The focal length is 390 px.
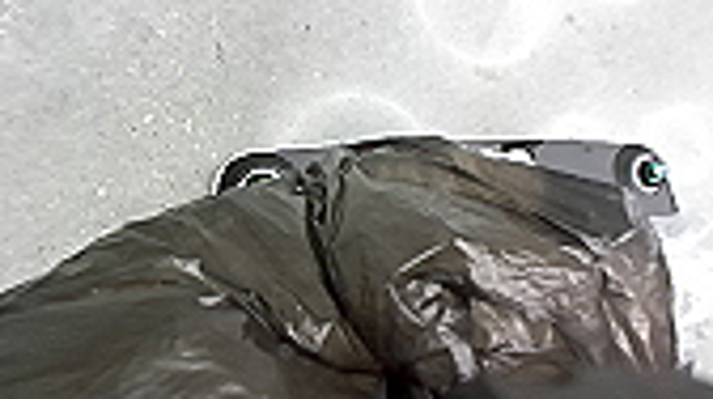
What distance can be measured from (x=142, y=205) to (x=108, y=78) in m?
0.233

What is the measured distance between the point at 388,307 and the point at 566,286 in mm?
59

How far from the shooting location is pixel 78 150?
672mm

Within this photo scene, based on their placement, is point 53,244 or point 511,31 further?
point 511,31

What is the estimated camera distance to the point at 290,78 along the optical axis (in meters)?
0.777

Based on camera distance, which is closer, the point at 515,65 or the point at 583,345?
the point at 583,345

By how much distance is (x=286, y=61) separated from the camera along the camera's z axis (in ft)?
2.536

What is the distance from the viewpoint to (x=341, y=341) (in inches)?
4.55

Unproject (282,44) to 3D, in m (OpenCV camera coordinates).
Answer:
(-0.148, -0.310, 0.769)

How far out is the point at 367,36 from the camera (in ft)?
2.660

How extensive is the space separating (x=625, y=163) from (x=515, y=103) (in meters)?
0.427

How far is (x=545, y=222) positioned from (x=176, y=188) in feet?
2.348

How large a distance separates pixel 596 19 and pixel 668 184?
1.927 feet

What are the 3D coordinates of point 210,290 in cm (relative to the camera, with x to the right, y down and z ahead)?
(-4.6, 2.9, 12.1)

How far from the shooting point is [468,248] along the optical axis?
0.119 metres

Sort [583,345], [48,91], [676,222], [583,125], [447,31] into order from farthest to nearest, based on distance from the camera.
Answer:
[583,125] > [447,31] > [48,91] > [676,222] > [583,345]

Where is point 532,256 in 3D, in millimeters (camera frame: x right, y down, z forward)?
(55, 18, 121)

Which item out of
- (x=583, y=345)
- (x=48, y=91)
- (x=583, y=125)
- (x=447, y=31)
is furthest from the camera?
(x=583, y=125)

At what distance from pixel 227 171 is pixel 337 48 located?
390mm

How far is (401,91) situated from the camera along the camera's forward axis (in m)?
0.871

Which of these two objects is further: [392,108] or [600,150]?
[392,108]

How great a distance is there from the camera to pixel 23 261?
65.2 centimetres

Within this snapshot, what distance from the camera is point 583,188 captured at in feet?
0.502
